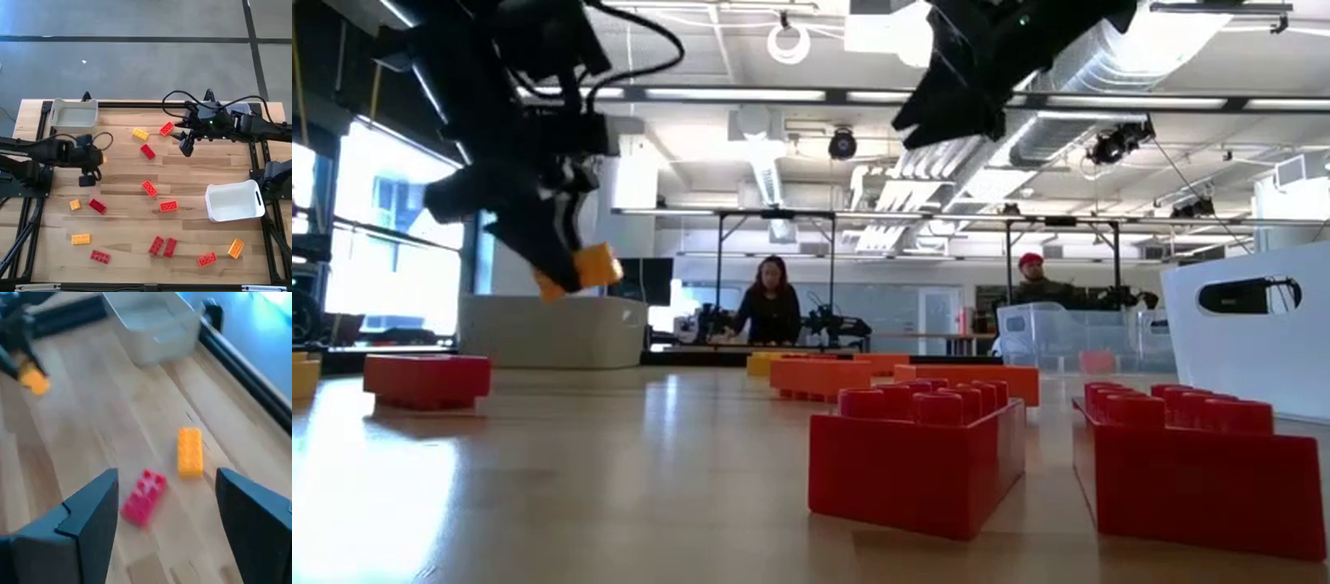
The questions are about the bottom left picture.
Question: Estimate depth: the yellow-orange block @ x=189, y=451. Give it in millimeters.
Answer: 358 mm.

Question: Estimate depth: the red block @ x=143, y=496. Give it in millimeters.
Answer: 326 mm.

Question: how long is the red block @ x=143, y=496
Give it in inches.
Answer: 2.6 in.

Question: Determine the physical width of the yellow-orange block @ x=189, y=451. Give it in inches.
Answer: 1.3 in.

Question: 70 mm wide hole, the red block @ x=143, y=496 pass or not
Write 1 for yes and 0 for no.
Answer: 1

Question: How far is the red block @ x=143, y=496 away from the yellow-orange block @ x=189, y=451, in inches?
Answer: 3.3 in.

